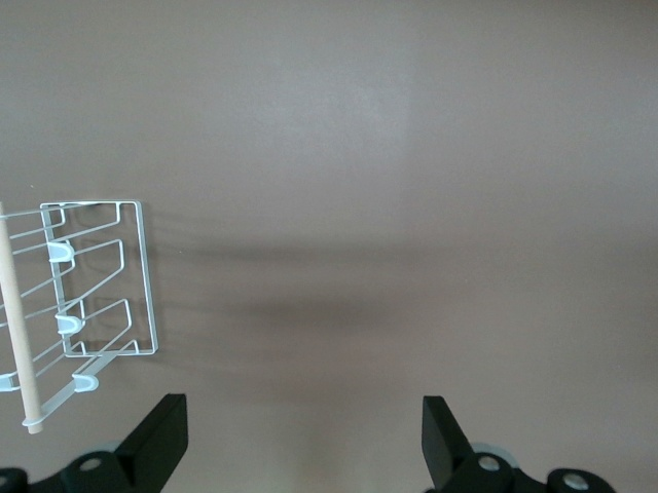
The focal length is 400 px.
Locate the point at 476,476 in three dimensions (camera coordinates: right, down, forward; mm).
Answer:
(36, 57, 99)

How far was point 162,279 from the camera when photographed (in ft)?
1.869

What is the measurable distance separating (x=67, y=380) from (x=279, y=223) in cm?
39.9

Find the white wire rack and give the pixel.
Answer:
(93, 293)

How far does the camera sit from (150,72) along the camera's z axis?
510 mm

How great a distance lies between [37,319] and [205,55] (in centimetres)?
44.5

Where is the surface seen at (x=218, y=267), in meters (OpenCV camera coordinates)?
(-0.162, 0.024, 0.568)

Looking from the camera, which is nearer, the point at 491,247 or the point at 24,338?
the point at 24,338

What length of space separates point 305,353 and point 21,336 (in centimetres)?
34.7

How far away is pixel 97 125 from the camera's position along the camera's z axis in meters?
0.522

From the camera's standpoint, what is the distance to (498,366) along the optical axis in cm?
61.3

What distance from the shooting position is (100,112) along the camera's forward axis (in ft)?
1.701

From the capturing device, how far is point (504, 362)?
2.007 feet

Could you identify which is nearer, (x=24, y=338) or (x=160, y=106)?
(x=24, y=338)

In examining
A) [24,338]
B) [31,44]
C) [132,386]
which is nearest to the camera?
[24,338]

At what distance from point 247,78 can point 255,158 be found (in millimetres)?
102

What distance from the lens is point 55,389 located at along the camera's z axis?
593 mm

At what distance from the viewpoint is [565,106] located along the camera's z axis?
53.3 centimetres
